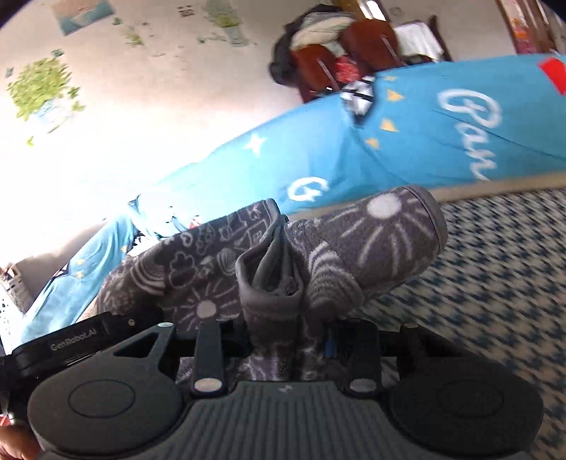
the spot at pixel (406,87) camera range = 0.281 metres
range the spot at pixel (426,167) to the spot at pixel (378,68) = 1.343 metres
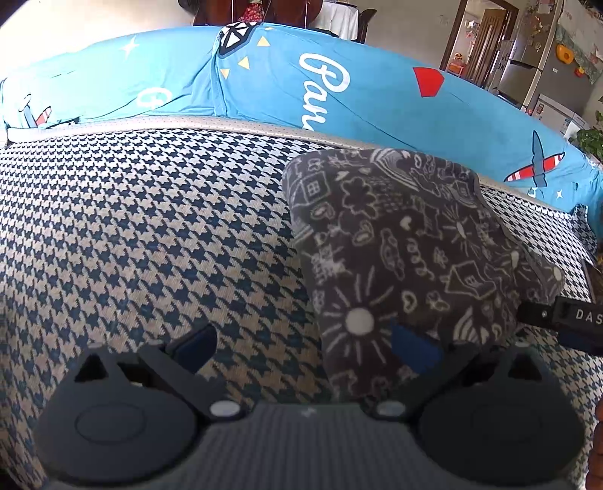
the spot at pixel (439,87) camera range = 0.377 metres
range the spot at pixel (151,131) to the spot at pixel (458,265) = 0.407 metres
